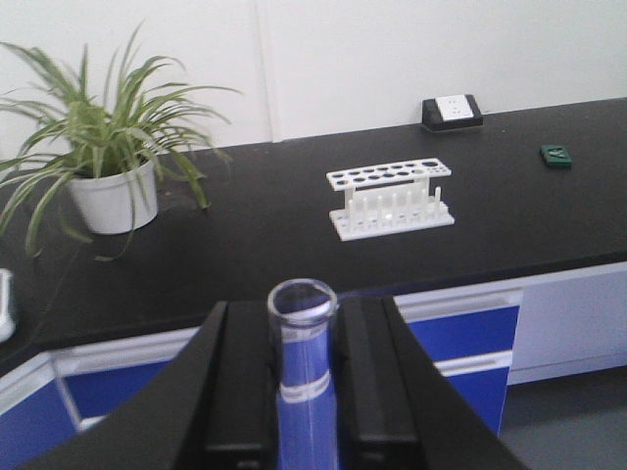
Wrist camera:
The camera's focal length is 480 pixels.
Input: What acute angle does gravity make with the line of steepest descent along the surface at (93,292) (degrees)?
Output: 90 deg
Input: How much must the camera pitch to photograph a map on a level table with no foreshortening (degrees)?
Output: 59 deg
